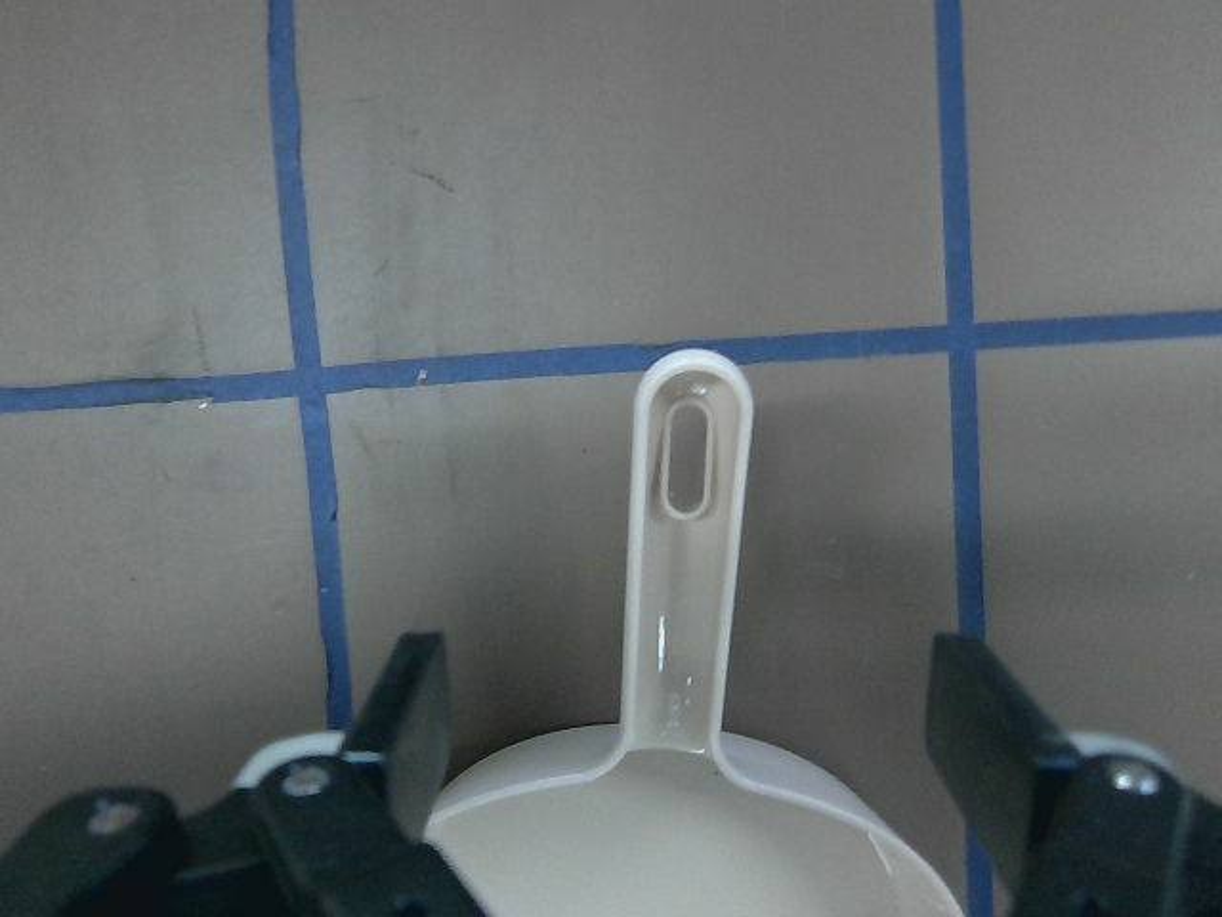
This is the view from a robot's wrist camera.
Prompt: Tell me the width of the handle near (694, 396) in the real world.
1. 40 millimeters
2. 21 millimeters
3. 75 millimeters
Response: 1

